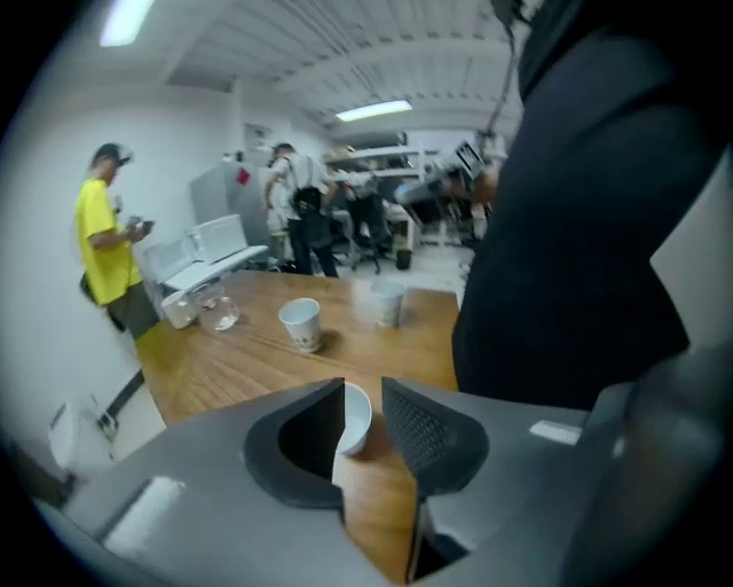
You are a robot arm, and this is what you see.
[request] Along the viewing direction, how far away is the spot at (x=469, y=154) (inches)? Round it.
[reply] 10
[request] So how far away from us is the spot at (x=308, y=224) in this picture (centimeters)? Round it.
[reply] 134
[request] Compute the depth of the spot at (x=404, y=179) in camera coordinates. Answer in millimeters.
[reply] 2596
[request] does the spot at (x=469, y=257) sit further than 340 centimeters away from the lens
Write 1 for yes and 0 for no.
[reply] 0
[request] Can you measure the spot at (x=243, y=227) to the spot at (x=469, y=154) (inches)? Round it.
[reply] 68
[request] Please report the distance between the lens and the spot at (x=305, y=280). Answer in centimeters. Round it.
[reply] 60
